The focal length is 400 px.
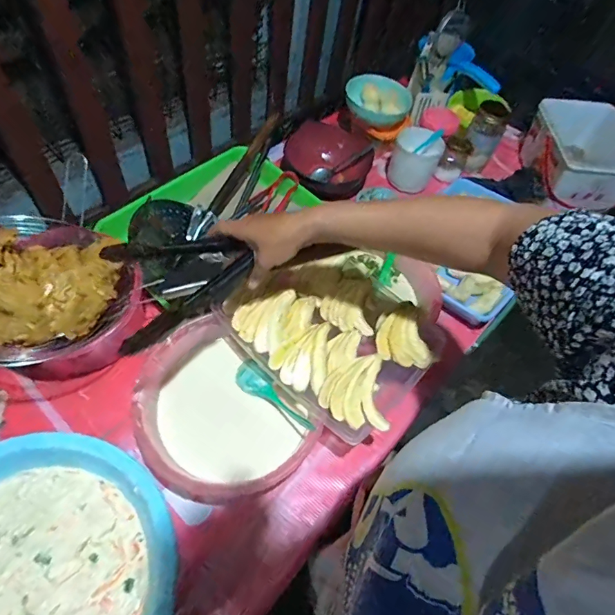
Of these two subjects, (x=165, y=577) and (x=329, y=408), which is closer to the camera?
(x=165, y=577)

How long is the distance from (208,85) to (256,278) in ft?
3.394

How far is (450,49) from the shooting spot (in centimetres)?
88.3

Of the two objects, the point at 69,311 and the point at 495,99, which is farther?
the point at 495,99

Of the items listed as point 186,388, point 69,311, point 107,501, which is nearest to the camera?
point 107,501

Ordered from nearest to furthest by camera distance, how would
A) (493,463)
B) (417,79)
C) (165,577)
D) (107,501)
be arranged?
(493,463)
(165,577)
(107,501)
(417,79)

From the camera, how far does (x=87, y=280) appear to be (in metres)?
0.506

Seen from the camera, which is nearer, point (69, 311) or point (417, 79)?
point (69, 311)

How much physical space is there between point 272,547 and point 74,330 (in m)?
0.362

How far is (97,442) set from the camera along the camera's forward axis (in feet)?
1.452

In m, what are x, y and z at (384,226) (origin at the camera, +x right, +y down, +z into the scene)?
(0.077, -0.081, 0.401)

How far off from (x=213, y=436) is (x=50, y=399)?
24.0 cm

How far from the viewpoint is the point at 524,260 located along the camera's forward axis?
316mm

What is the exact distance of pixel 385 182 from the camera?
89.1cm

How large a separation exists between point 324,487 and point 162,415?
0.749ft

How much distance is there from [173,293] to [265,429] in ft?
0.739

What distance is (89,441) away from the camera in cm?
44.2

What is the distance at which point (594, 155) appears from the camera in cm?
89.1

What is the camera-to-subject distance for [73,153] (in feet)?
3.546

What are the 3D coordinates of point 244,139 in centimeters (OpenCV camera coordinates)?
(-22.0, -59.3, 141.0)

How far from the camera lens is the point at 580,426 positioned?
0.680 feet

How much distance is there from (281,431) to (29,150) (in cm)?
98.3

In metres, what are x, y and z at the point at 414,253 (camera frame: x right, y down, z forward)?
(0.111, -0.056, 0.414)
